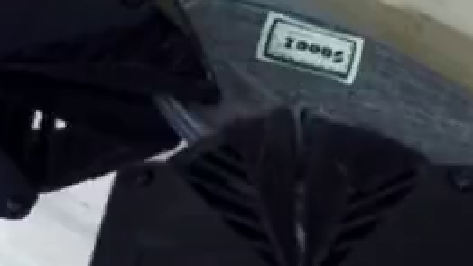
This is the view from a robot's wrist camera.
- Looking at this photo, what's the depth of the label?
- The range from the camera to the label is 23.9 cm.
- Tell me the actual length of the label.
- The overall length of the label works out to 3.7 cm.
